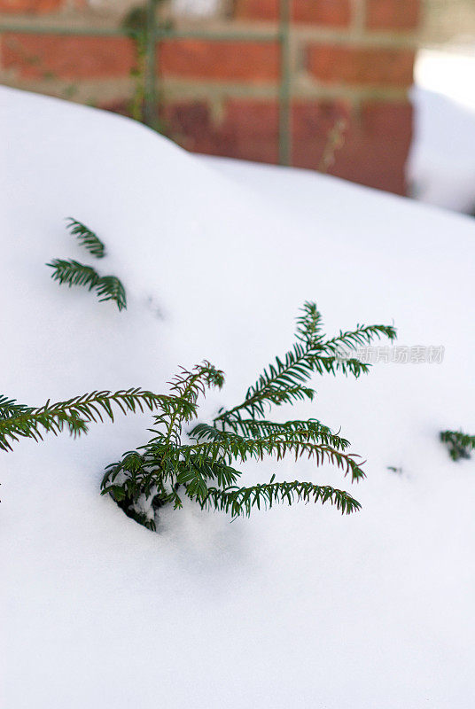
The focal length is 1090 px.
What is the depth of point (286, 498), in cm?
97.1
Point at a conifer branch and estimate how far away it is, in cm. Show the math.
Position in the image: (243, 436)
Endpoints: (118, 502), (394, 335)
Size in the image = √((394 - 118)² + (502 - 335)²) = 323 px
True size ≈ 27.0 cm
Distance from the camera = focal length × true size / size in the image = 1090 × 27.0 / 323 = 91.1 cm
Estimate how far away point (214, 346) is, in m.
1.02
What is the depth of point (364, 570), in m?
0.94
